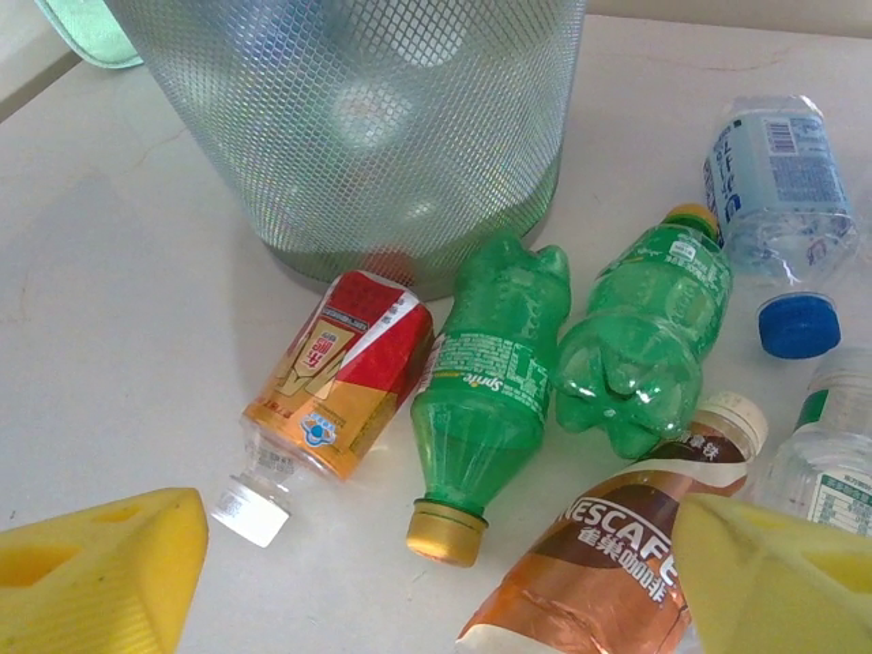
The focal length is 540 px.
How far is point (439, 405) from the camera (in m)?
0.23
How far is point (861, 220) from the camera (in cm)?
32.5
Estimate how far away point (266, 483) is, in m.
0.23
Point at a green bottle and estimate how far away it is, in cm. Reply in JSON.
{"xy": [491, 397], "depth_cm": 22.4}
